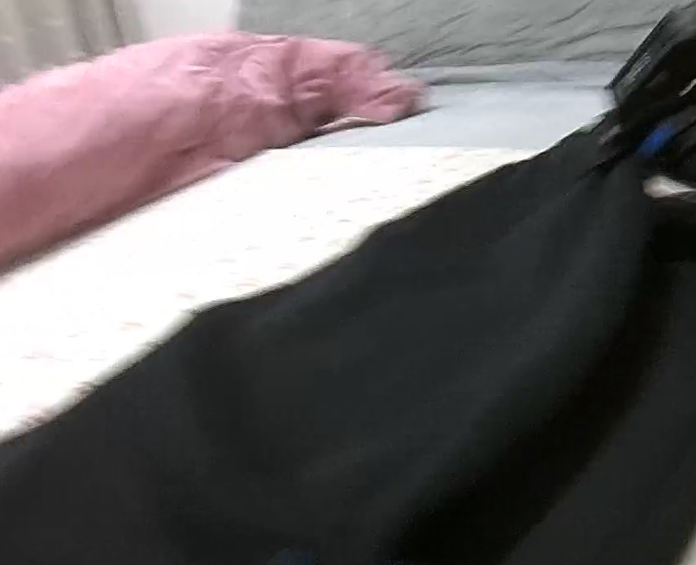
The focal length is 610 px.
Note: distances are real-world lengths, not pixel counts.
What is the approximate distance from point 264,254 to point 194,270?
0.053m

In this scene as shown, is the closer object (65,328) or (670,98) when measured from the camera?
(670,98)

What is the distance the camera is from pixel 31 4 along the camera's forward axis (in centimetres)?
207.3

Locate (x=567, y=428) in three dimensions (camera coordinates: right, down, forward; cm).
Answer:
(6.9, 4.4, 17.7)

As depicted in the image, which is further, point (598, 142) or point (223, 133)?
point (223, 133)

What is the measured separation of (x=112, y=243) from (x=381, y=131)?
43.1 centimetres

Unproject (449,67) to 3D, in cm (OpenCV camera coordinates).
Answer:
(21.6, -47.7, 126.2)

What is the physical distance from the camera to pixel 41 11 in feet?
6.905

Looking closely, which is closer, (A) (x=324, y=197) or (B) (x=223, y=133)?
(A) (x=324, y=197)

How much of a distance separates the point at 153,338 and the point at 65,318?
0.124 meters

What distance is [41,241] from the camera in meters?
0.661

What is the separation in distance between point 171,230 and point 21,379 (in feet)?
0.938

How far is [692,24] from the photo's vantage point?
0.729 feet

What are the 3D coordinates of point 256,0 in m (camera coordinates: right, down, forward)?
(-0.269, -0.877, 1.711)

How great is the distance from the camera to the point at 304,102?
950 millimetres

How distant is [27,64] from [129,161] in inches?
73.36

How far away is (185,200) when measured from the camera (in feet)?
2.337

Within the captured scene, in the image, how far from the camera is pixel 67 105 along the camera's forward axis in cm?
71.2

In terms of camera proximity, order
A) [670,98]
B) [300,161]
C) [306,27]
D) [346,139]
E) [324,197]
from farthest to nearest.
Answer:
1. [306,27]
2. [346,139]
3. [300,161]
4. [324,197]
5. [670,98]

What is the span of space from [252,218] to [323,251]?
6.13 inches

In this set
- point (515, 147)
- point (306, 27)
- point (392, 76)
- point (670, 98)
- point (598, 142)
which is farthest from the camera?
point (306, 27)

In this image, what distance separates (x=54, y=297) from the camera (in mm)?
470

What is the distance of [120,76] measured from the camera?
79.5cm
